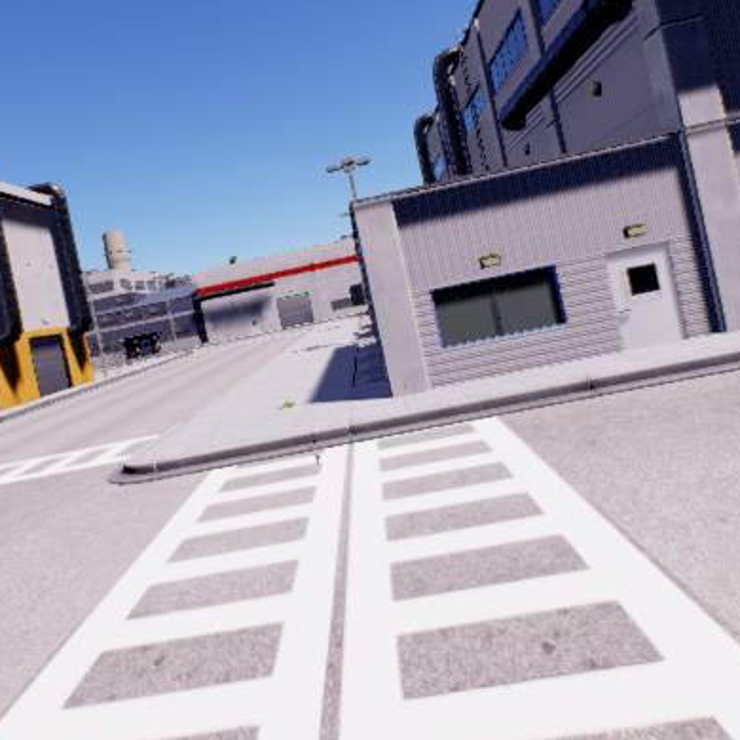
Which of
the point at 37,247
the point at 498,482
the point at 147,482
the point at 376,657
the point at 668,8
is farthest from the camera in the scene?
the point at 37,247

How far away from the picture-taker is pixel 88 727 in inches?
198

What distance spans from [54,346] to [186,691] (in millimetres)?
47115

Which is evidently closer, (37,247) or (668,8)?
(668,8)

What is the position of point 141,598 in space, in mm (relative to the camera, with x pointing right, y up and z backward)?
(-2700, -2624, -7210)

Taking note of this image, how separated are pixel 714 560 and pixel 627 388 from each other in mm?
7100

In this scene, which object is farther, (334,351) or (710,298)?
(334,351)

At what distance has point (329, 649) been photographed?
219 inches

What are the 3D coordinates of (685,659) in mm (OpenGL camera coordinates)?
(2161, -1966, -4724)

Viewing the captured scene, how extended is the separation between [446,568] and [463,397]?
7295mm

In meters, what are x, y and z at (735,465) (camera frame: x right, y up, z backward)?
(4.34, -1.08, -7.95)

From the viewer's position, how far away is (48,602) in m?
7.57

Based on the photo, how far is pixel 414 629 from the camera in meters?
5.65

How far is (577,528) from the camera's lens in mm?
7029

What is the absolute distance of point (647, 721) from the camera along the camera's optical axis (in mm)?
4217

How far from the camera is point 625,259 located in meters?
15.2

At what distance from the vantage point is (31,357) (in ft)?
138

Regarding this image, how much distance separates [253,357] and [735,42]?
34225 millimetres

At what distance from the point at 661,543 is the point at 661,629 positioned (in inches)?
57.2

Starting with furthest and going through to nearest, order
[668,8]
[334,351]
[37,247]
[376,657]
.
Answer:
[37,247] → [334,351] → [668,8] → [376,657]

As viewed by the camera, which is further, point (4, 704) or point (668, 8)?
point (668, 8)

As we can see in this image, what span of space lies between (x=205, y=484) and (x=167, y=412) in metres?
12.2

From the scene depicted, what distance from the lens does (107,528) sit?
33.1ft
